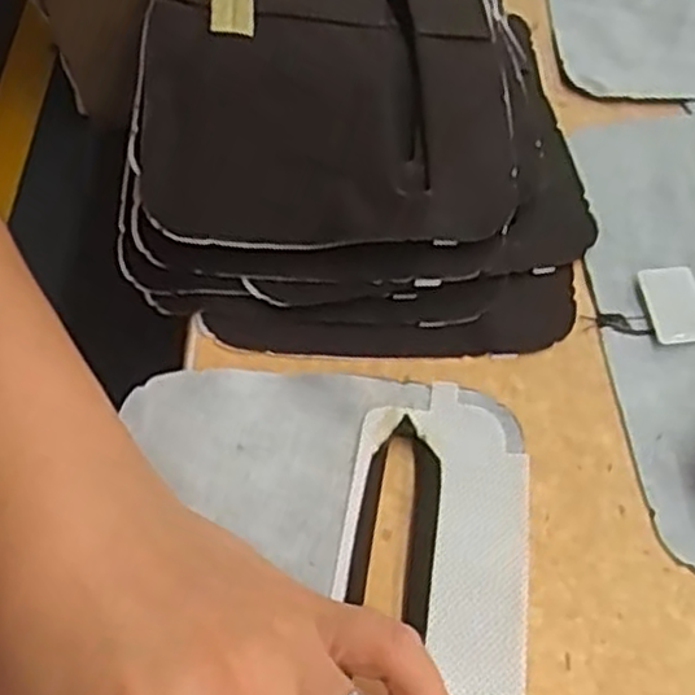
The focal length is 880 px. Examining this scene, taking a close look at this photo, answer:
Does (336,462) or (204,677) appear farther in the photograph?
(336,462)

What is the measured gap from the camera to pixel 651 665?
224 mm

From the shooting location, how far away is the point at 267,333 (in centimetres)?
29.9

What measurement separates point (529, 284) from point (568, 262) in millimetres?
17

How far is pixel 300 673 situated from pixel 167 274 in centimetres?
16.1

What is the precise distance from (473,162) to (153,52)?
12.1cm

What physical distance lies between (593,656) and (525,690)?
2.2 centimetres

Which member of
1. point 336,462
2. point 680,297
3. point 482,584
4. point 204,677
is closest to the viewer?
point 204,677

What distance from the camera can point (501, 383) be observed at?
28.2 cm

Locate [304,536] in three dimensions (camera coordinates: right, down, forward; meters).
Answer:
(-0.012, 0.054, 0.251)

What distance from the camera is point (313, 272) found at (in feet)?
0.99

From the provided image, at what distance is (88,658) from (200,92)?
0.680ft

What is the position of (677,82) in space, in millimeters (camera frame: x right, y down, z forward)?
(136, -109, 362)

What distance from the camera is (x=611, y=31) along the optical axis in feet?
1.26

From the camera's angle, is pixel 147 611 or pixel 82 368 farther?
pixel 82 368

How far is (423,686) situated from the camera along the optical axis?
0.680 ft

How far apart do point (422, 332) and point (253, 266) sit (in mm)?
61

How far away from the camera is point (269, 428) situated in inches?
10.69

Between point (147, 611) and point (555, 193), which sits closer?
point (147, 611)

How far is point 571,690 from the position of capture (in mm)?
222

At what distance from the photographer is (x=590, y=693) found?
8.71 inches

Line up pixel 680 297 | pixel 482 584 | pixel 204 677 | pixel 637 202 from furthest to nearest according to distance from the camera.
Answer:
pixel 637 202, pixel 680 297, pixel 482 584, pixel 204 677

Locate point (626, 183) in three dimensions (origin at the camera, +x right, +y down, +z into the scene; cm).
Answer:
(10.5, -6.1, 32.7)
